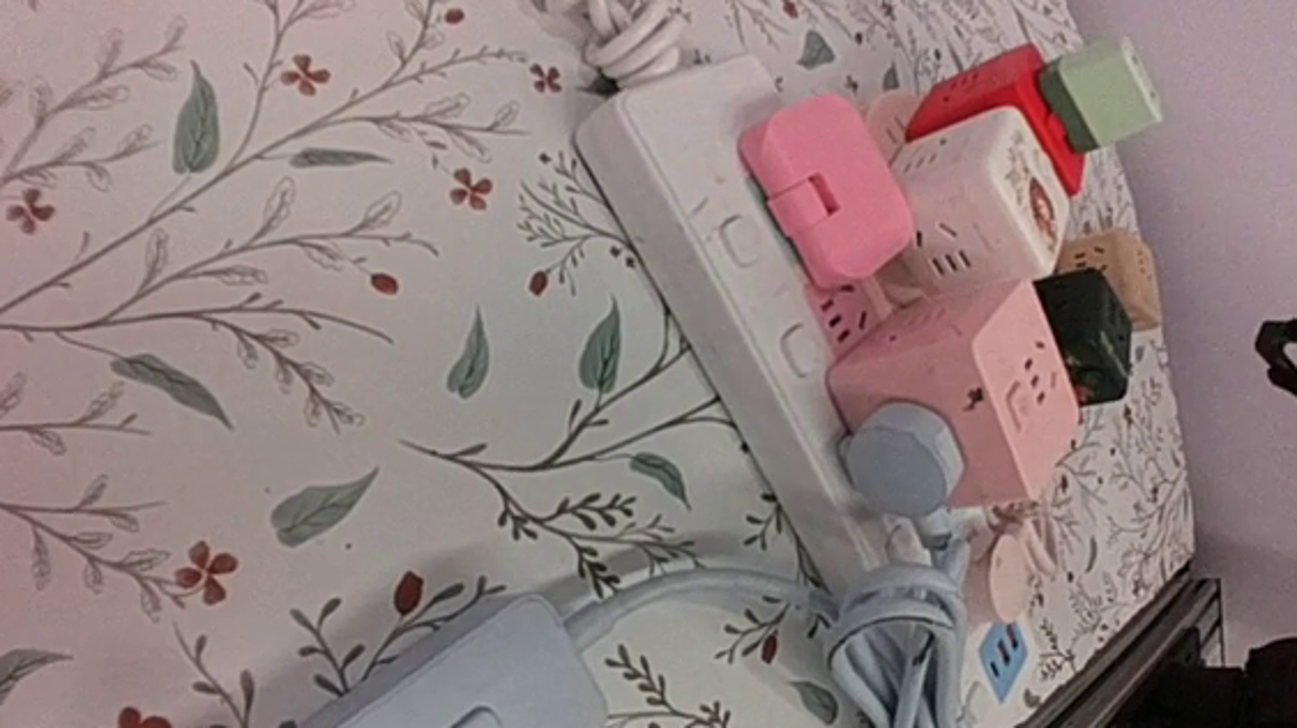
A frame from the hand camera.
To put the red cube at (1007, 81) at the image centre by turning the camera, should the camera turn right or left? right
With y measured upward from the image's bottom edge, is the y of the red cube at (1007, 81) greater than the y of the grey round plug? yes
